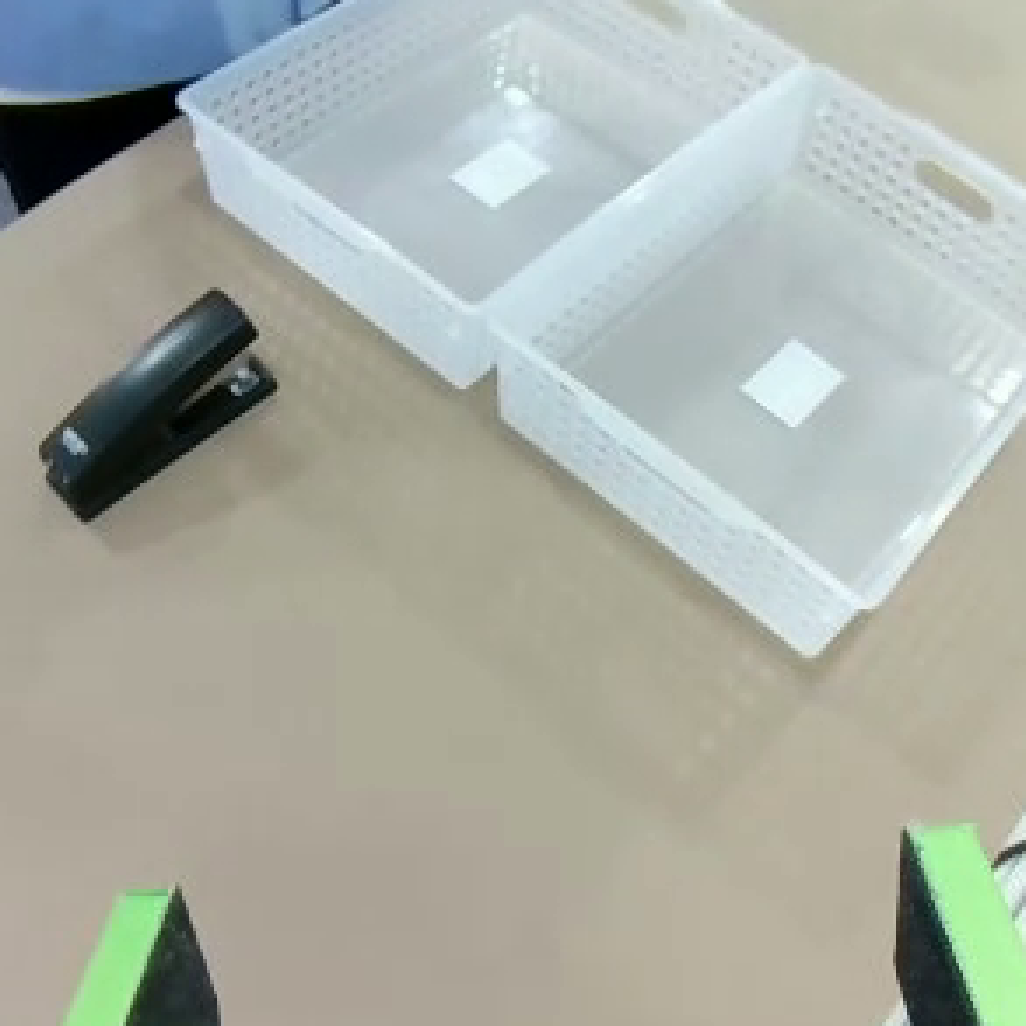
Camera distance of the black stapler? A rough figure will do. Estimated at 22 inches.
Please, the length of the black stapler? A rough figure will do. That's around 5 inches.
